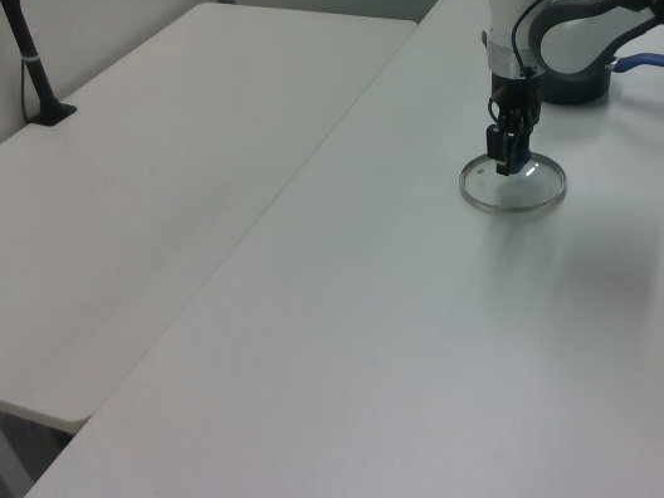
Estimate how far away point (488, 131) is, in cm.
110.5
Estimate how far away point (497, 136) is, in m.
1.103
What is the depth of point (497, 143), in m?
1.113
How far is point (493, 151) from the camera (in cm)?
114.0
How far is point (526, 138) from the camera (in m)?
1.204
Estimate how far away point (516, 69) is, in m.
1.051
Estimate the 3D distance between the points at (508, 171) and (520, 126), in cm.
7.9
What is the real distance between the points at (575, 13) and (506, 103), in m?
0.226
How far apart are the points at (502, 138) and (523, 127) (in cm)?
11.0
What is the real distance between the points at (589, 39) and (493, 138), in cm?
25.2
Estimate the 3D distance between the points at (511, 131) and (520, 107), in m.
0.049
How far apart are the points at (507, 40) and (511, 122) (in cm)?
13.3
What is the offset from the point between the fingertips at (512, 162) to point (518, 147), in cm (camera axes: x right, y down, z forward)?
1.2, -2.5, 1.6
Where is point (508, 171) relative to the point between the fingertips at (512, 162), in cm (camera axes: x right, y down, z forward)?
-1.1, 1.5, -3.4
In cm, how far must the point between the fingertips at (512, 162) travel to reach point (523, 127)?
5.8
